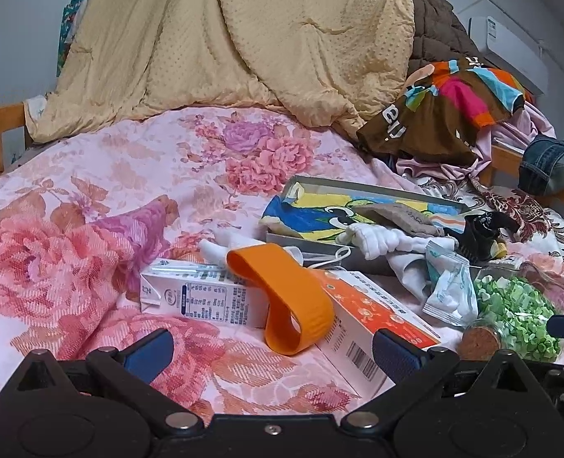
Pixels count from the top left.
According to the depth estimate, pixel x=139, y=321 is 205 mm from the camera.
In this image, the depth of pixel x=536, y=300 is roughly 253 mm.
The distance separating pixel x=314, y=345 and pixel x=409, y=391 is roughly 173 mm.
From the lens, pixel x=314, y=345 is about 232 mm away.
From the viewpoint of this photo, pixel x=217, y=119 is 743 mm away.
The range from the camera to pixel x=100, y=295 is 196 mm.
